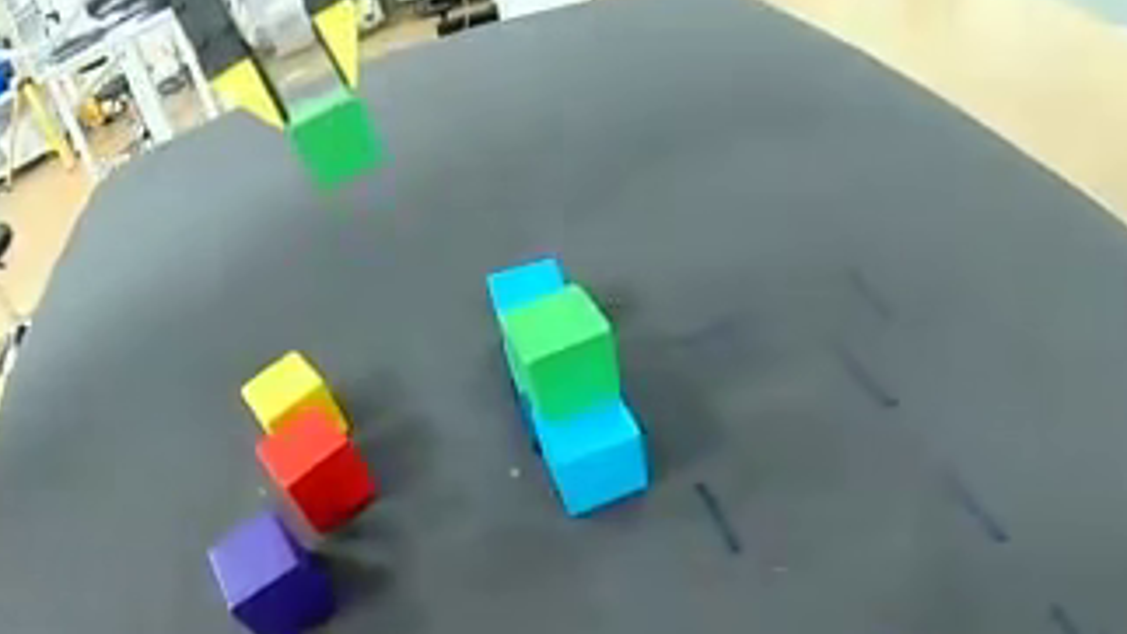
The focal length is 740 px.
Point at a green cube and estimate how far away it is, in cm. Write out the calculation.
Pixel: (561, 362)
Endpoints: (539, 298), (586, 407)
Size in the image = sqrt((586 - 539)^2 + (407 - 298)^2) = 119 px
Physical size: about 4.0 cm
Depth = focal length * physical size / size in the image = 740 * 4.0 / 119 = 24.9 cm
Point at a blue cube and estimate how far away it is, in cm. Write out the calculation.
Pixel: (593, 453)
Endpoints: (546, 465), (640, 427)
Size in the image = sqrt((640 - 546)^2 + (465 - 427)^2) = 101 px
Physical size: about 3.3 cm
Depth = focal length * physical size / size in the image = 740 * 3.3 / 101 = 24.2 cm
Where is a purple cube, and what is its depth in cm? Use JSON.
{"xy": [274, 590], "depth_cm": 21.8}
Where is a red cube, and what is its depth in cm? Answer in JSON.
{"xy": [306, 453], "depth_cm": 25.2}
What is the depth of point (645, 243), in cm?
36.7
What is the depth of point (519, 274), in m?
0.310
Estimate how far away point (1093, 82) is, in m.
2.162
